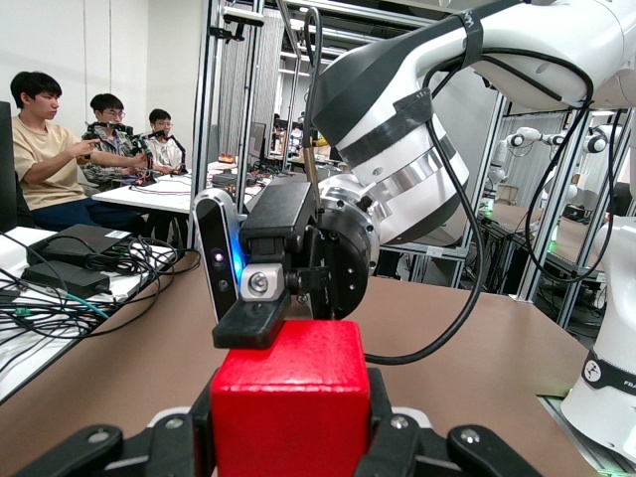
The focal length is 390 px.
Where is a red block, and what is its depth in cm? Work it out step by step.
Location: (290, 401)
Opposite edges: (211, 398), (369, 398)
Size in pixels = 369 - 211 = 158 px
True size ≈ 4.8 cm
Depth = focal length * true size / size in pixels = 390 * 4.8 / 158 = 11.8 cm
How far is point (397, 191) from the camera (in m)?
0.342
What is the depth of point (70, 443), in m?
0.104
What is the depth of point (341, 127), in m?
0.335
